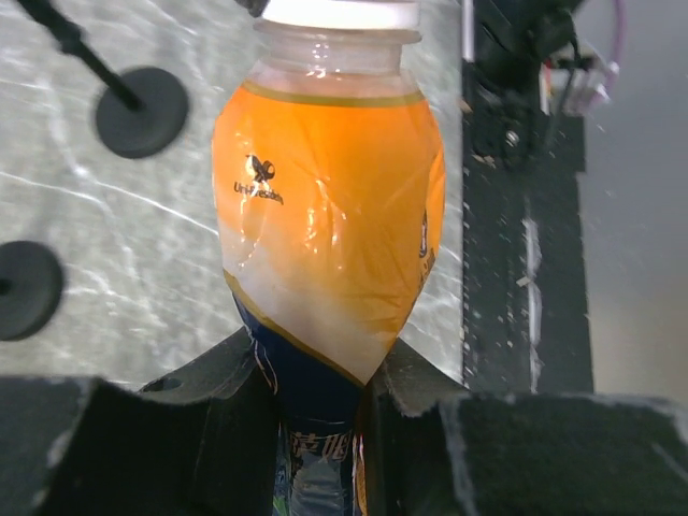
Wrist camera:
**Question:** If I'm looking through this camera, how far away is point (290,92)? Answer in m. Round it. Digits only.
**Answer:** 0.08

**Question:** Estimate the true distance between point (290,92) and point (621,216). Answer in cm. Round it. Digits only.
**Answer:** 44

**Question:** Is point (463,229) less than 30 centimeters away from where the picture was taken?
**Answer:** no

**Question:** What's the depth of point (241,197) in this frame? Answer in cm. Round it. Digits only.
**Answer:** 8

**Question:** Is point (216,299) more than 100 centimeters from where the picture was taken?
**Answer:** no

